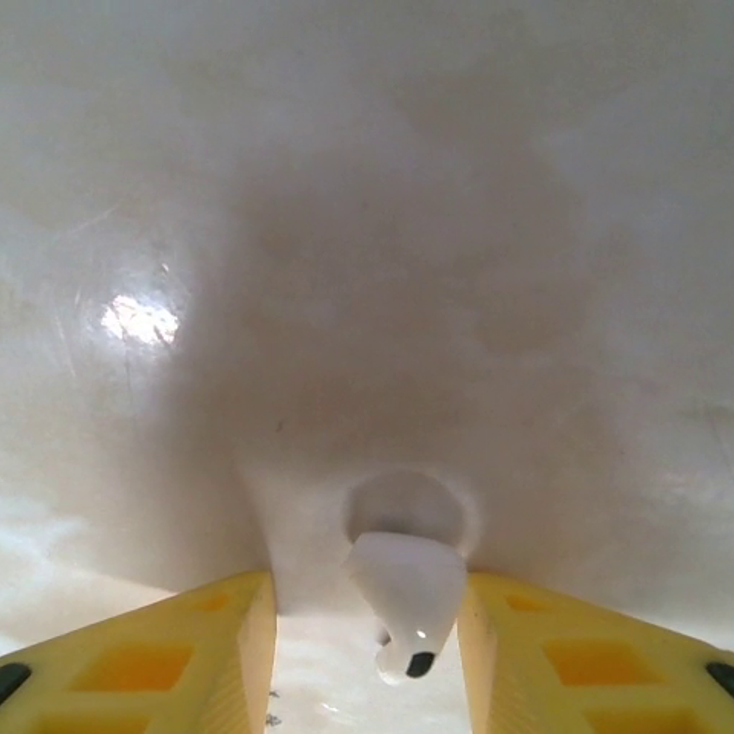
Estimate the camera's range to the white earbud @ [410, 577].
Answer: 0.080 meters
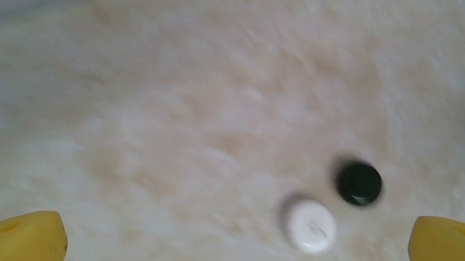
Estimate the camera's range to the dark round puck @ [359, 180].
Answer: 0.349 meters
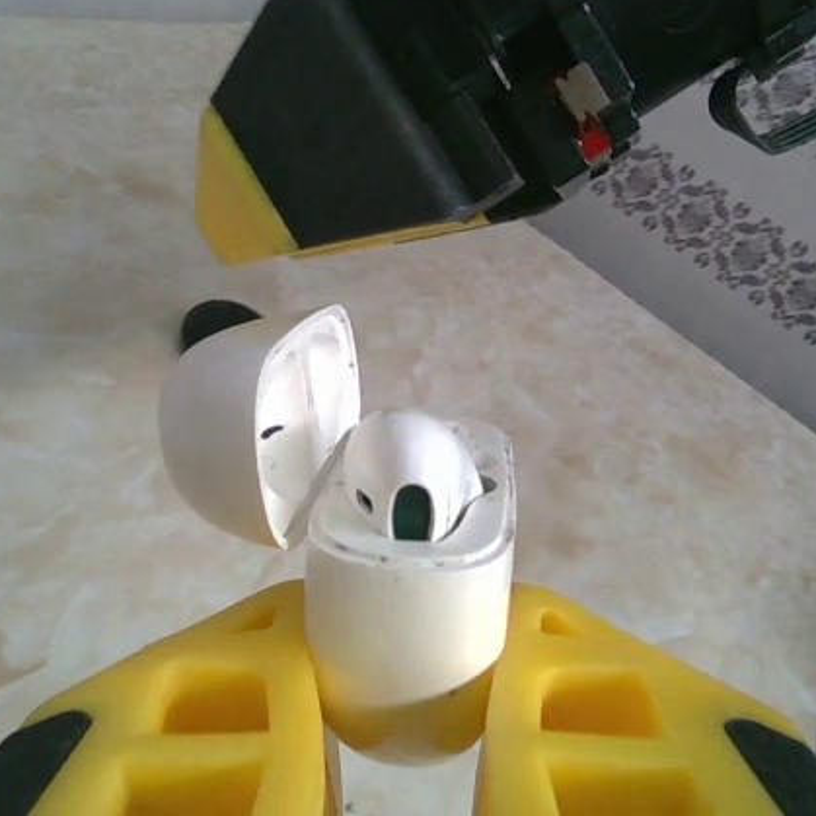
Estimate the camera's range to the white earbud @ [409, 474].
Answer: 0.073 meters
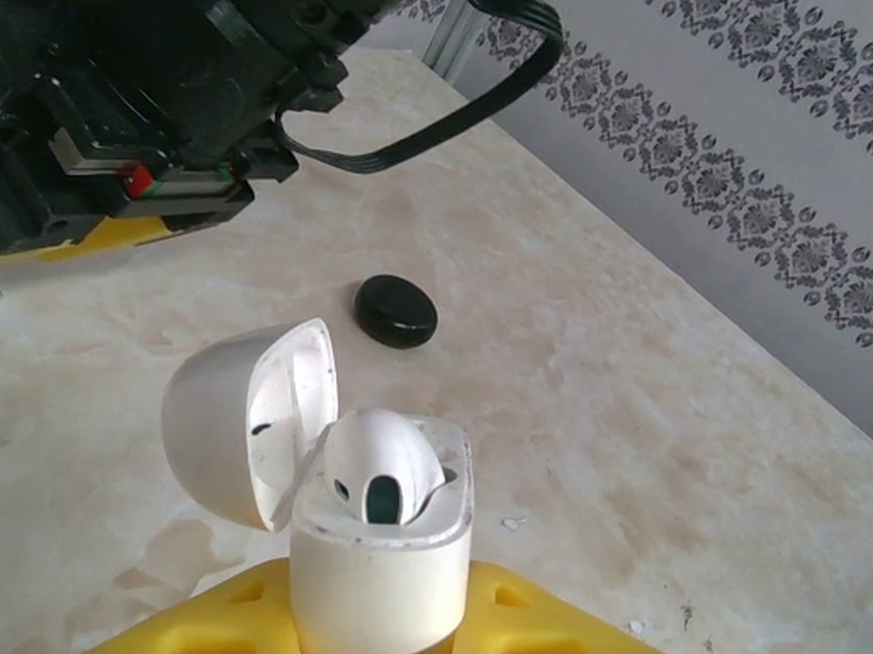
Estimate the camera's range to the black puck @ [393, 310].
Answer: 0.369 meters
